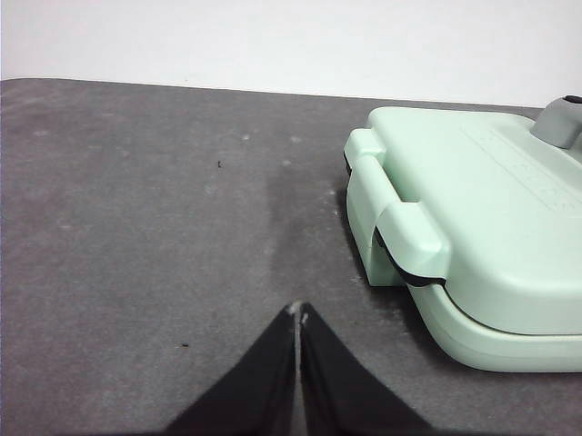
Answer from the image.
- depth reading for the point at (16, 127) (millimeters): 482
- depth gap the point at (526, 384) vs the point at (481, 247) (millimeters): 34
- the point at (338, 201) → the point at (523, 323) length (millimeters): 226
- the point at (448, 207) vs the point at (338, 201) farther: point at (338, 201)
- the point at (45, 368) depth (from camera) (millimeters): 228
